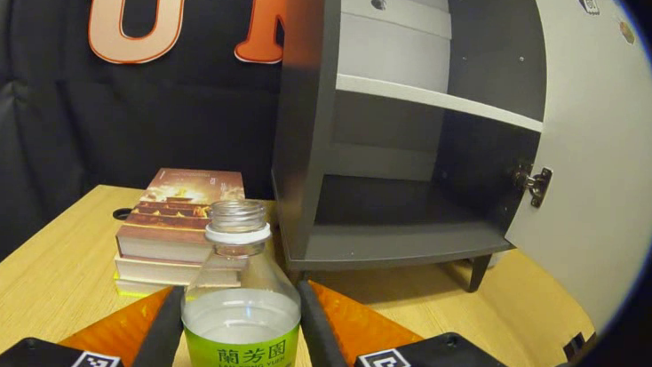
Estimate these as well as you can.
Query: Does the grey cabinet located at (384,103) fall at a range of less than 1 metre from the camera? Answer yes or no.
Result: yes
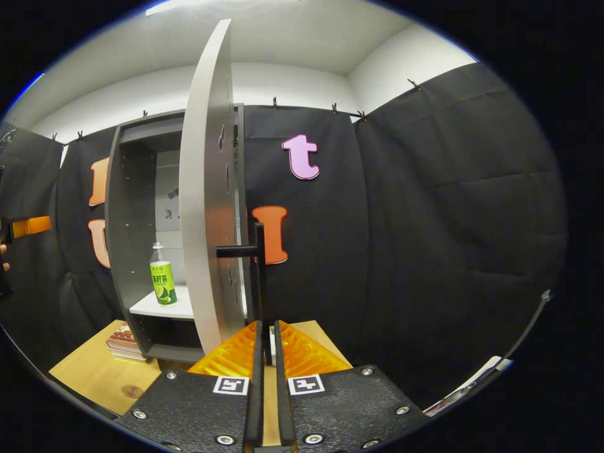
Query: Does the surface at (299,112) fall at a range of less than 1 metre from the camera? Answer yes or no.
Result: yes
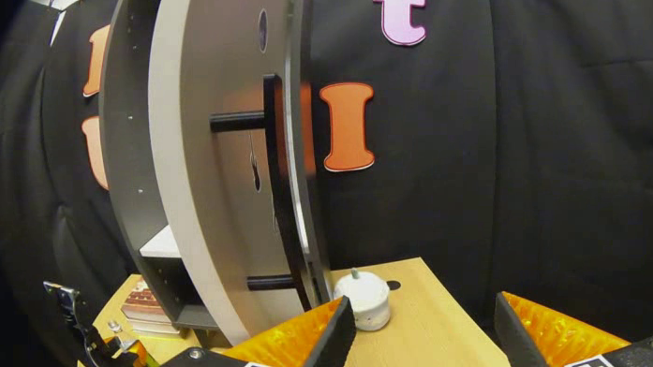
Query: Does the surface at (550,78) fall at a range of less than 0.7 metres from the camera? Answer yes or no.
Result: yes
